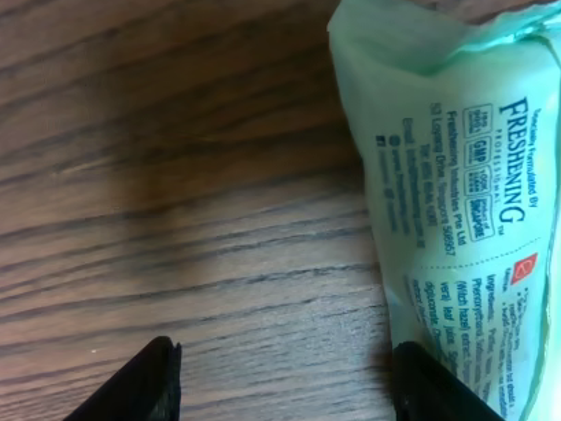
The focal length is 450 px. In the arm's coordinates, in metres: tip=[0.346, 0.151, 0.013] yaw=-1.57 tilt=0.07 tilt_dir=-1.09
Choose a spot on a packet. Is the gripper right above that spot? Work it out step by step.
Packet: pixel (543, 119)
Where the gripper would land: (295, 306)
Offset right in the picture ≈ 0.044 m
Offset up in the picture ≈ 0.051 m
Picture right, in the arm's axes = (cos(yaw), sin(yaw)) = (cos(-1.57), sin(-1.57)) = (0.001, -1.000)
Picture up, in the arm's axes = (-sin(yaw), cos(yaw)) = (1.000, 0.001)
Move = offset right × picture right + offset up × picture up = 0.044 × (0.001, -1.000) + 0.051 × (1.000, 0.001) = (0.051, -0.044) m
Target = tip + move = (0.346, 0.151) + (0.051, -0.044) = (0.397, 0.107) m
Distance to move = √(0.051² + (-0.044)²) = 0.067 m
Lined up (within 0.02 m)? 0.067 ≥ 0.02, so no
